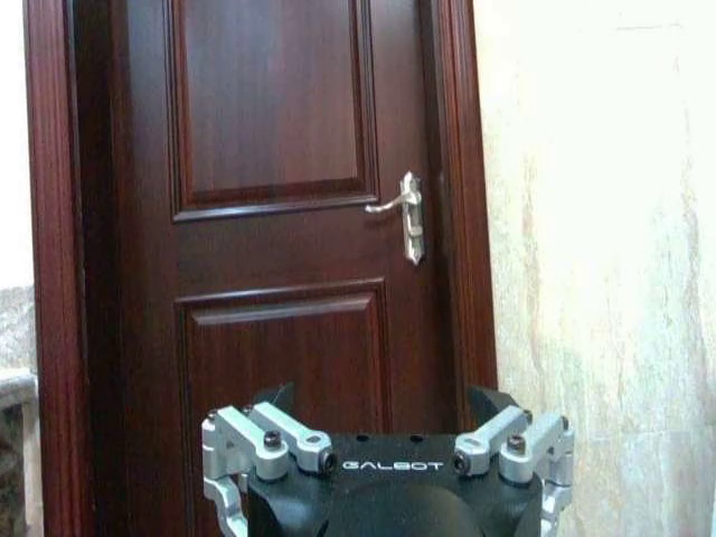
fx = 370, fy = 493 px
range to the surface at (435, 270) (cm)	78
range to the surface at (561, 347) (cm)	70
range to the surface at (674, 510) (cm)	69
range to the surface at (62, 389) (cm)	66
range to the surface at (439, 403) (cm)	78
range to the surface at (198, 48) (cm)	80
